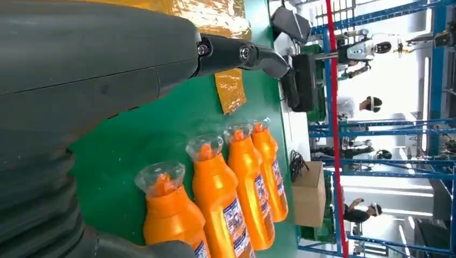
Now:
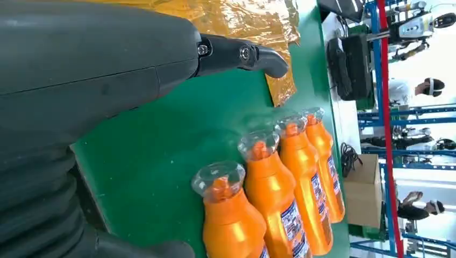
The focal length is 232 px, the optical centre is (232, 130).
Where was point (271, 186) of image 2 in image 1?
[215, 184]
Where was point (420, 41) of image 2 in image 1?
[364, 63]
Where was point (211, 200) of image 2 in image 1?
[152, 196]
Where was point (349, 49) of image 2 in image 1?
[298, 66]
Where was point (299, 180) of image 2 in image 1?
[243, 181]
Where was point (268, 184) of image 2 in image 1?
[212, 183]
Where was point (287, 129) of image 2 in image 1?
[235, 135]
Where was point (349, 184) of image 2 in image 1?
[297, 188]
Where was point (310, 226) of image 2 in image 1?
[253, 222]
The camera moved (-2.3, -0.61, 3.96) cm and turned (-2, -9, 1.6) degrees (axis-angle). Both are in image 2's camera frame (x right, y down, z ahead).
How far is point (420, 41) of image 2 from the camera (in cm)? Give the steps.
Match in image 1: (364, 63)
Lens distortion: small
With the camera's turn undone = (364, 63) rotated by (2, 9, -1.6) degrees = (417, 41)
Disparity in x = 417 - 420 = -3 px, too small to triangulate
Depth: about 285.8 cm
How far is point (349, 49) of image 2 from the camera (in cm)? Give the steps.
Match in image 1: (298, 66)
Lens distortion: small
With the camera's turn undone = (298, 66) rotated by (2, 9, -1.6) degrees = (338, 51)
Disparity in x = 338 - 349 = -11 px
Pixels from centre = 338 - 232 = 106 px
Depth = (focal length * move right - pixels from centre * move ahead) / disparity = (232 * (-2.3) - 106 * 3.96) / (-11) = (-533.6 - 419.76) / (-11) = -953.36 / (-11) = 86.7 cm
